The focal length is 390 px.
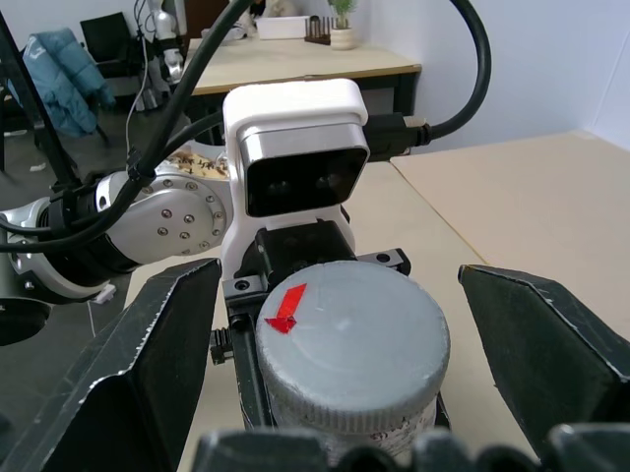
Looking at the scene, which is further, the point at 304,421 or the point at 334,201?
the point at 334,201

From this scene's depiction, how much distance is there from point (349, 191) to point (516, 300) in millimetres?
83

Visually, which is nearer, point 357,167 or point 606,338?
point 606,338

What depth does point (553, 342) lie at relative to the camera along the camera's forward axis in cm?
6.8

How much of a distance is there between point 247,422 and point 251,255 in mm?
70

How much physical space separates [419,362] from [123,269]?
0.212m

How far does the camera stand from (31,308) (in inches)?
9.62

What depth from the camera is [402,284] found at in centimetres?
9.9

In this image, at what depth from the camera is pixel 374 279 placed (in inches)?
3.94

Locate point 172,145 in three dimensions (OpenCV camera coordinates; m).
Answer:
(-0.054, -0.036, 0.154)

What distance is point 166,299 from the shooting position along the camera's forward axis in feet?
0.230

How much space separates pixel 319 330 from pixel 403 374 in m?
0.020

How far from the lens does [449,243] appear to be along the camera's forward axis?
0.462 m

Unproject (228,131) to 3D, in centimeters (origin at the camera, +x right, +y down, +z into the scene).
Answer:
(-2.6, -3.4, 12.4)

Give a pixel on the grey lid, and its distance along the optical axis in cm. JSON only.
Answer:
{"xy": [351, 339], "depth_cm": 8.6}

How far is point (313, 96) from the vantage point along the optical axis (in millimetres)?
126

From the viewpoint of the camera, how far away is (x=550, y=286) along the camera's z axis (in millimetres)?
74
